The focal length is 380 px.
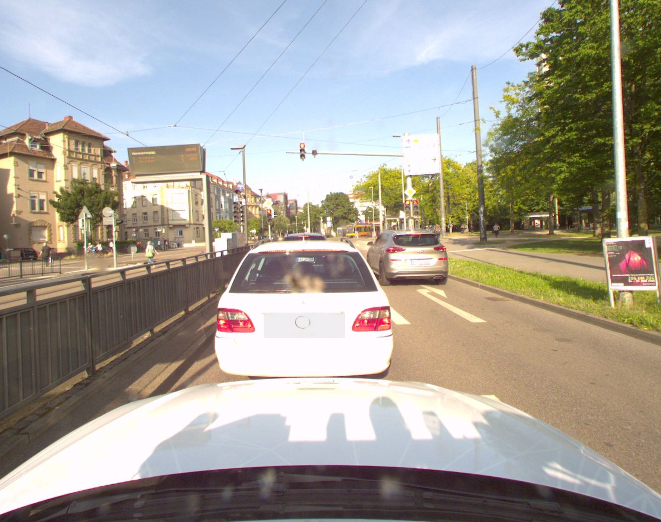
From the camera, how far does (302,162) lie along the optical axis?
1909 centimetres

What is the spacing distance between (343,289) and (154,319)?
308 cm

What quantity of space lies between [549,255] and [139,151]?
623 inches

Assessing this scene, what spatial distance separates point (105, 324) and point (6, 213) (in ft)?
171

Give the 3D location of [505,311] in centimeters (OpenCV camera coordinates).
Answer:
(326, 92, 752)

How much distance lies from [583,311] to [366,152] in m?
13.9

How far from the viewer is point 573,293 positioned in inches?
327

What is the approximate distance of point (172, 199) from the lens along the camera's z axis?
236 ft

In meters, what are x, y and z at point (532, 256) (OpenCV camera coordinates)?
(8.29, -0.24, 16.41)

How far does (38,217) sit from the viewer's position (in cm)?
4343

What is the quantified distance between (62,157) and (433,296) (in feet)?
169

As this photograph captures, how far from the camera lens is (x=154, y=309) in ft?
16.8

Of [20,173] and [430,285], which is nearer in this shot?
[430,285]

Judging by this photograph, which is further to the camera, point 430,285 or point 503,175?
point 503,175

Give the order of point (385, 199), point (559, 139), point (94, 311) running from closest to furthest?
1. point (94, 311)
2. point (559, 139)
3. point (385, 199)

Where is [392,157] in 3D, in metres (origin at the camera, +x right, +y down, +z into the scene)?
(3.05, -5.18, 19.15)

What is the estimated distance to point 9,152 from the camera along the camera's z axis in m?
39.8

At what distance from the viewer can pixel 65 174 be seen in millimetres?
44435

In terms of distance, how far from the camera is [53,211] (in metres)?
37.7

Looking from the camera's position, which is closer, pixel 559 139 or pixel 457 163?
pixel 559 139

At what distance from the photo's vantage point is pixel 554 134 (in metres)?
15.4

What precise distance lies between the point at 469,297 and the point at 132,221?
8049 cm

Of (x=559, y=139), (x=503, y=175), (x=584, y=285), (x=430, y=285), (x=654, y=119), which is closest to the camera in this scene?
(x=584, y=285)
